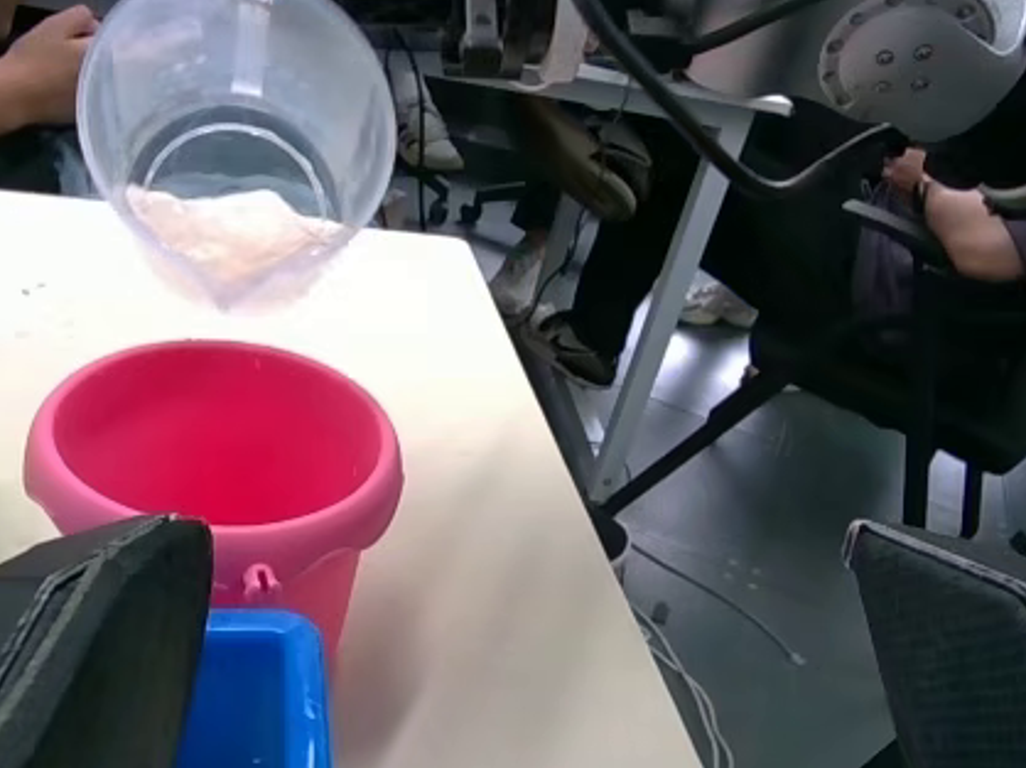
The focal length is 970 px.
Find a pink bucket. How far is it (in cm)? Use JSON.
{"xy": [251, 440], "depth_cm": 32.7}
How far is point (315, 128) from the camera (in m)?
0.30
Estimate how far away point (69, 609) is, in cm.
6.7
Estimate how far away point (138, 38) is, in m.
0.29
